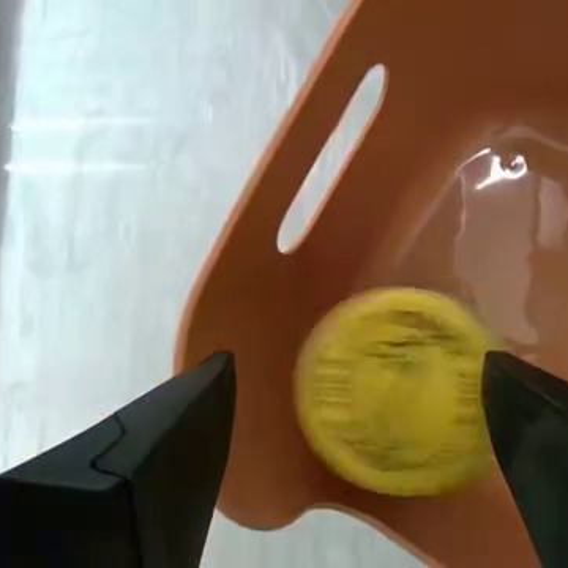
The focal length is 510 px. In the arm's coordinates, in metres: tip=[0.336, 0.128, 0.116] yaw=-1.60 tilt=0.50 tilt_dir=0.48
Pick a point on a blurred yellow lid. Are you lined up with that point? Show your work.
Blurred yellow lid: pixel (396, 401)
Where the gripper would land: (377, 371)
Offset right in the picture: about 0.004 m
Offset up in the picture: about -0.007 m
Picture right, in the arm's axes = (cos(yaw), sin(yaw)) = (cos(-1.60), sin(-1.60)) = (-0.029, -1.000)
Picture up, in the arm's axes = (-sin(yaw), cos(yaw)) = (1.000, -0.029)
Move = offset right * picture right + offset up * picture up = 0.004 * (-0.029, -1.000) + (-0.007) * (1.000, -0.029) = (-0.007, -0.004) m
Goal = tip + move = (0.336, 0.128) + (-0.007, -0.004) = (0.329, 0.124) m
Length of the move = sqrt((-0.007)^2 + (-0.004)^2) = 0.008 m
Lined up (within 0.02 m)? 0.008 < 0.02, so yes
